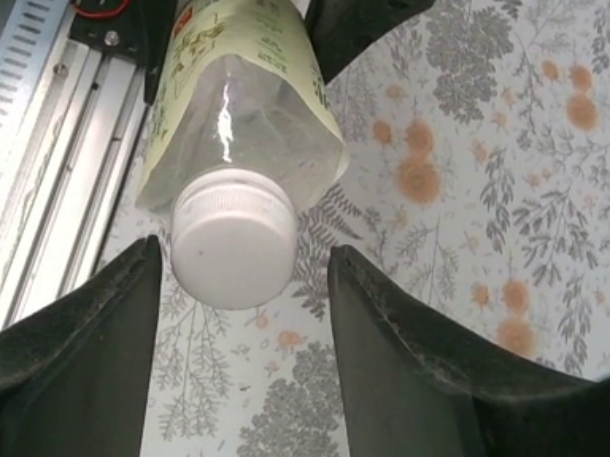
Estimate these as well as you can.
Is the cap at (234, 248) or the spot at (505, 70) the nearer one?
The cap at (234, 248), I think.
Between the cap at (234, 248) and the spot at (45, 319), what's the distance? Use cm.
That's roughly 5.4 cm.
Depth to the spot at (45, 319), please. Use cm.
It's roughly 9.4 cm from the lens.
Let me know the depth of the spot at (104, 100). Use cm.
Estimated at 50.5 cm.
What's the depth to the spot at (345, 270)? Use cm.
Approximately 12.9 cm.
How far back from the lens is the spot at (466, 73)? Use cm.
I'd say 63.8 cm.
